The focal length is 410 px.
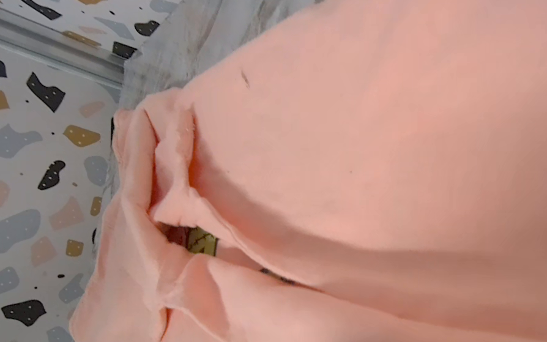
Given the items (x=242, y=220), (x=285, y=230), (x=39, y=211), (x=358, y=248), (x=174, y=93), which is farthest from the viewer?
(x=39, y=211)

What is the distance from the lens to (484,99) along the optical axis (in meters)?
0.107

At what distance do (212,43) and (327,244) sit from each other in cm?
22.5

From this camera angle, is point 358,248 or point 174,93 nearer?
point 358,248

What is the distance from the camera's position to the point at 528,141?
97 millimetres

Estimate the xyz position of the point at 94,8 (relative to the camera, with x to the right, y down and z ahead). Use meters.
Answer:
(-0.187, -0.162, 0.551)

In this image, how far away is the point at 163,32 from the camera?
484 millimetres

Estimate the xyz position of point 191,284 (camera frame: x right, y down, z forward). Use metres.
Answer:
(-0.041, 0.057, 0.226)

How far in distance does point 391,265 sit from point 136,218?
201mm

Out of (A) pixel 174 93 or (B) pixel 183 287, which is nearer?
(B) pixel 183 287

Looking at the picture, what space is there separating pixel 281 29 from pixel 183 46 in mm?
209

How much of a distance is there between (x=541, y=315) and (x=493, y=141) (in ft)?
0.150

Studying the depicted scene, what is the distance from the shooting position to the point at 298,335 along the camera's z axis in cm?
13.5

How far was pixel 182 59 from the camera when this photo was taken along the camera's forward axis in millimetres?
397

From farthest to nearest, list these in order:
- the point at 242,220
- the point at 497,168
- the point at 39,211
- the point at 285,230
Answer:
the point at 39,211 → the point at 242,220 → the point at 285,230 → the point at 497,168

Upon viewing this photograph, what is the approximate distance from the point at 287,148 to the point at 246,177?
3.7cm

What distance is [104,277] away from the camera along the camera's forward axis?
0.424 m

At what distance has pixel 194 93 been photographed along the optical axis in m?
0.312

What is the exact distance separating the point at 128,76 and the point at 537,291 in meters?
0.581

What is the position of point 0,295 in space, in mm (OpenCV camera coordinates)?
(-335, 155, 601)

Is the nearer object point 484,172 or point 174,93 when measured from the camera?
point 484,172

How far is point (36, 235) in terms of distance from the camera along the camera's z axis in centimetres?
62.4

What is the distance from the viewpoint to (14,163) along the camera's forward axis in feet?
2.048
